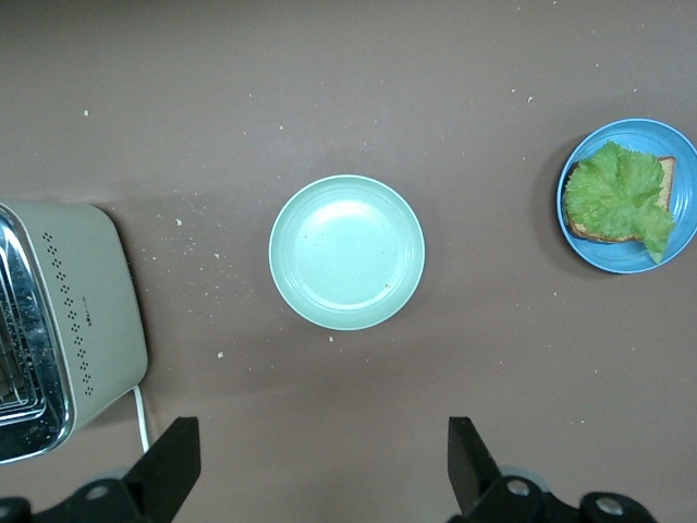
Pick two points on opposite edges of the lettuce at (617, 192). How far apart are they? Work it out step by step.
Actual span ≈ 14.1 cm
Edges: (572, 173), (672, 216)
Apparent span = sqrt((672 - 572)^2 + (216 - 173)^2) = 109 px
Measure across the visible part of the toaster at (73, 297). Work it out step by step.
Actual span ≈ 24.7 cm
Edges: (73, 204), (73, 432)
Apparent span = 432 - 204 = 228 px
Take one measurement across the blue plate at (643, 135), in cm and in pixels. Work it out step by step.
Actual span ≈ 19.9 cm
Edges: (626, 120), (626, 272)
Apparent span = 272 - 120 = 152 px
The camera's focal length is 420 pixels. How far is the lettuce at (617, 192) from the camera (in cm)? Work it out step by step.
Distance from the camera = focal length * actual span / apparent span = 420 * 14.1 / 109 = 54.3 cm
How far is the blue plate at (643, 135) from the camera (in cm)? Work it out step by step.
Distance from the camera = focal length * actual span / apparent span = 420 * 19.9 / 152 = 55.0 cm
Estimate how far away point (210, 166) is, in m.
0.544
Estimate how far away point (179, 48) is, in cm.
52.7
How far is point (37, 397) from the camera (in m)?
0.387
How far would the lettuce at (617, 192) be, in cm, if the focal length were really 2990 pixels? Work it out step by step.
Distance from the camera = focal length * actual span / apparent span = 2990 * 14.1 / 109 = 386.8 cm
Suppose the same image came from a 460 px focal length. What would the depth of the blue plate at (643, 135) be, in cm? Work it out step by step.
Distance from the camera = focal length * actual span / apparent span = 460 * 19.9 / 152 = 60.2 cm
